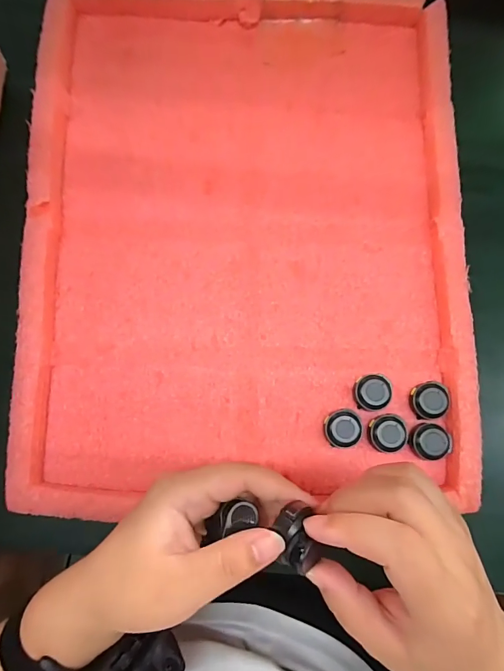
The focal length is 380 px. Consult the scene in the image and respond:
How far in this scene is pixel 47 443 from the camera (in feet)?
0.976

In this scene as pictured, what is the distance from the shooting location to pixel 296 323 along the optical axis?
0.324m

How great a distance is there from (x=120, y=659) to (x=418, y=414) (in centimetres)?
27.1

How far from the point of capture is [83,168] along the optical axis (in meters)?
0.342

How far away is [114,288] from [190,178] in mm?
118

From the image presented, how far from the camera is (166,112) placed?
1.168 ft

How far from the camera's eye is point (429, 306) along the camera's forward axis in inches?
12.95

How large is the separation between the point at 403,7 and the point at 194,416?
41.6 centimetres

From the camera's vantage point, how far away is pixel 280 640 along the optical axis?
0.305 metres

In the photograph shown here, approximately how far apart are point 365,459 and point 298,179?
24.8 cm

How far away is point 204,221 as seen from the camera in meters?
0.338

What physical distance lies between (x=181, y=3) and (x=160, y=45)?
1.64 inches

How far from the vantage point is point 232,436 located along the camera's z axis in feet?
0.990

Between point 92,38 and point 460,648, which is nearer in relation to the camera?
point 460,648

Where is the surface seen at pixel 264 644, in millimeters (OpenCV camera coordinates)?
(10, 257, 294)

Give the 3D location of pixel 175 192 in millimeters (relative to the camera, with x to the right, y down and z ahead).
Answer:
(-67, -123, 342)

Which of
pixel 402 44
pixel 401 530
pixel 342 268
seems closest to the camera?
pixel 401 530

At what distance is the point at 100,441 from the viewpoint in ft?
0.982

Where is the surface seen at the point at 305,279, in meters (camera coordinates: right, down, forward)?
(0.047, -0.047, 0.332)

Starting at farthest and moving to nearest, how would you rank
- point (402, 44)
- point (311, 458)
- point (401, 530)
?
point (402, 44) → point (311, 458) → point (401, 530)

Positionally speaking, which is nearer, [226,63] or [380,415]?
[380,415]

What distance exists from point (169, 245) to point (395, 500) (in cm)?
26.2

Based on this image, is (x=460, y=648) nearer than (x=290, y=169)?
Yes
